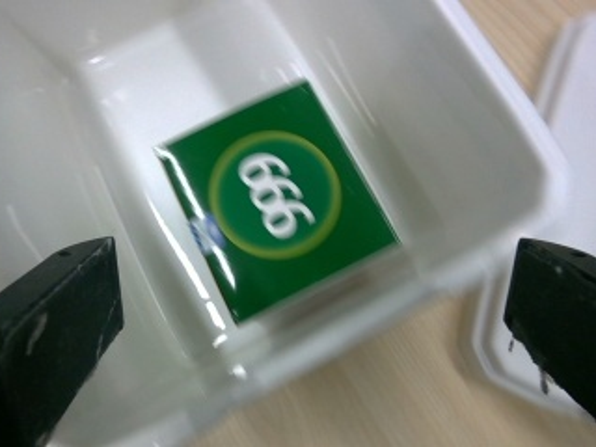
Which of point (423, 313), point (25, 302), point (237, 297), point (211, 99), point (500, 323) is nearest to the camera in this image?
point (25, 302)

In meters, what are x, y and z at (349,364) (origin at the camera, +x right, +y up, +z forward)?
(0.029, -0.081, 0.235)

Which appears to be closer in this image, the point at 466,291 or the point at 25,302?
the point at 25,302

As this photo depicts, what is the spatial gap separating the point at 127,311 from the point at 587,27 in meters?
0.33

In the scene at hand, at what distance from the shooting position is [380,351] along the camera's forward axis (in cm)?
23.7

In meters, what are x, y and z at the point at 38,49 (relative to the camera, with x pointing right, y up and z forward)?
(-0.165, 0.111, 0.247)

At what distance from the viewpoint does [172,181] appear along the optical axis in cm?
17.1

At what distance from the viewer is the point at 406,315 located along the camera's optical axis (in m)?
0.24

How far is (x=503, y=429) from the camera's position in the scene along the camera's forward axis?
0.756ft

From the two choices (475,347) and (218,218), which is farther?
(475,347)

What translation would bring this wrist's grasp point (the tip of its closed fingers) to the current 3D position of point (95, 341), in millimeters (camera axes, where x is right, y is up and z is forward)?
(-43, -17, -35)

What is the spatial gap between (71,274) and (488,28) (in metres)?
0.30

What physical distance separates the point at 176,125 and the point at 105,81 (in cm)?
6.1

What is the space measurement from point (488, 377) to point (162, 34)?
29.5cm

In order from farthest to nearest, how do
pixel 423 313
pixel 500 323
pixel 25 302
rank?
pixel 423 313 → pixel 500 323 → pixel 25 302

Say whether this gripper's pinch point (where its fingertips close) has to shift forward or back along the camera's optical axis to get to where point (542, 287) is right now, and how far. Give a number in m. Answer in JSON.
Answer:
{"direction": "back", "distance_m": 0.031}

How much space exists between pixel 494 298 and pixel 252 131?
6.16 inches

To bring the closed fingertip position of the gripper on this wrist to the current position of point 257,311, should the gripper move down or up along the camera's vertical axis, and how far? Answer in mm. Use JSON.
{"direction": "down", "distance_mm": 30}

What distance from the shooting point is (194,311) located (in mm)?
239

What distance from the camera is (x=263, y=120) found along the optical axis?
176 millimetres

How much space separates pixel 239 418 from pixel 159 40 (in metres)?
0.25

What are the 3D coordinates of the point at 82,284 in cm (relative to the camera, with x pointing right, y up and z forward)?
(-4.0, -1.1, 7.3)

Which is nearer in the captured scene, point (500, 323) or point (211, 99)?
point (500, 323)

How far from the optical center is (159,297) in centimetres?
24.0

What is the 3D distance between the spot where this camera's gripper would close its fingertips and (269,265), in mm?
57

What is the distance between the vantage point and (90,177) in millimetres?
249

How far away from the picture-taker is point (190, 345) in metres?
0.23
